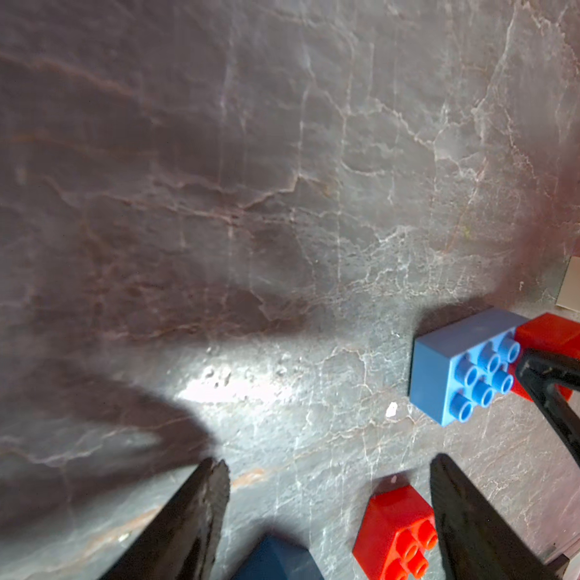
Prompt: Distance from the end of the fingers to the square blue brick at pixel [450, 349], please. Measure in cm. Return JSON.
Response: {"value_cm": 7.1}

